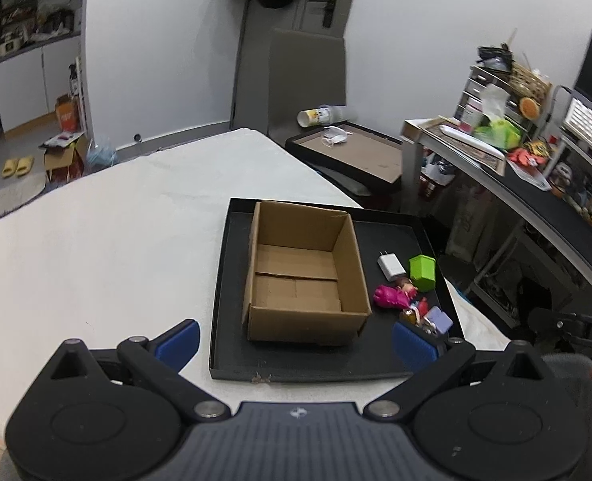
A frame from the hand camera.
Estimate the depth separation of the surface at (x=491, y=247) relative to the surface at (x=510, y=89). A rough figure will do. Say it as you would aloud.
twenty-one centimetres
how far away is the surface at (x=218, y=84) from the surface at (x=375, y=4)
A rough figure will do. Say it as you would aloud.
one hundred nine centimetres
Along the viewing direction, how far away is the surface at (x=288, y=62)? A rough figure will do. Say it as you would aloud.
ninety centimetres
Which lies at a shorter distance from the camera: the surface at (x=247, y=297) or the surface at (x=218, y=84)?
the surface at (x=247, y=297)
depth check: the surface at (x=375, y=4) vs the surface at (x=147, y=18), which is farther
the surface at (x=147, y=18)
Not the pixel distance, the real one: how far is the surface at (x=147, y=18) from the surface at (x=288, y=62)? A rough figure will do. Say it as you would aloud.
ninety-one centimetres
